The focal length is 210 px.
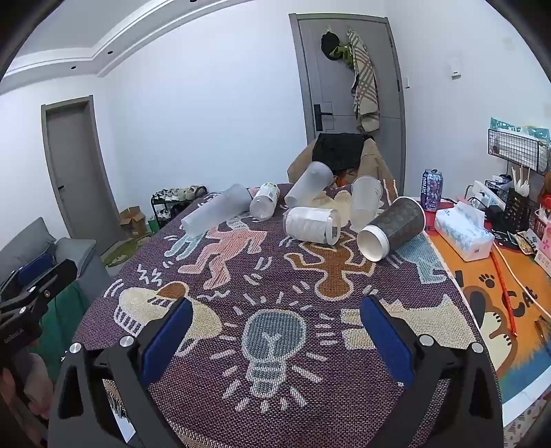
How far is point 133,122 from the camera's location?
1.738 m

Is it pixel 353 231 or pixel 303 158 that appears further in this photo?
pixel 303 158

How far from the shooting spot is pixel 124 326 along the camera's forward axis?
10.19 inches

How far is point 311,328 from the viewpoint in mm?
244

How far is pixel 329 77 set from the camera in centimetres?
134.5

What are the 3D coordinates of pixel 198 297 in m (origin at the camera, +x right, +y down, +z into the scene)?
(-0.122, 0.098, 0.312)

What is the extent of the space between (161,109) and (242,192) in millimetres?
1937

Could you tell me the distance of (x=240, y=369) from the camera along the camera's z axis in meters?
0.204

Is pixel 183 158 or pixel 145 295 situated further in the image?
pixel 183 158

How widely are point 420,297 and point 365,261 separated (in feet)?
0.393

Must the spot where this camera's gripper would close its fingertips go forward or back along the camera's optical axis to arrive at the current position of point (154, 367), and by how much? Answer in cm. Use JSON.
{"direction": "back", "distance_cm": 6.9}

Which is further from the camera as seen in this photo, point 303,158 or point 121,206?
point 121,206

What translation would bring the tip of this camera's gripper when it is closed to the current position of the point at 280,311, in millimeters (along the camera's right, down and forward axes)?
(7, 66, 147)

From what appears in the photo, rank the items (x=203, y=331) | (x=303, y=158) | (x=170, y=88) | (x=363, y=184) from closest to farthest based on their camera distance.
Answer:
(x=203, y=331) < (x=363, y=184) < (x=303, y=158) < (x=170, y=88)

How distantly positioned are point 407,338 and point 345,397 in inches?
6.10

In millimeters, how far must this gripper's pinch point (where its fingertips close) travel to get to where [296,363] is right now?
132

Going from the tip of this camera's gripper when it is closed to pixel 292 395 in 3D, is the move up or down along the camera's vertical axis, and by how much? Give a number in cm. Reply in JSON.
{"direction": "down", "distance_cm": 12.6}

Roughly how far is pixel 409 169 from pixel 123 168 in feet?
10.270

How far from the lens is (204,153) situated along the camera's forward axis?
6.105 ft

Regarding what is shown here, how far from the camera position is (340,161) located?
993mm

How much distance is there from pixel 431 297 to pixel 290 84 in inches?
71.40

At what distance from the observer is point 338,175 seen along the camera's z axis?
104.0 cm

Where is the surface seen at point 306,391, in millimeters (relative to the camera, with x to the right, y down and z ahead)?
(32, 159, 173)

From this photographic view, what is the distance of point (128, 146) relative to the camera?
189.7cm

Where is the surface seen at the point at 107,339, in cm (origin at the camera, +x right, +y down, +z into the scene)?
(-27.4, 16.9, 23.2)

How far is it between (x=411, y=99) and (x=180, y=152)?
217.6 centimetres

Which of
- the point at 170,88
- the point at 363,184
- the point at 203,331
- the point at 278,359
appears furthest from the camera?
the point at 170,88
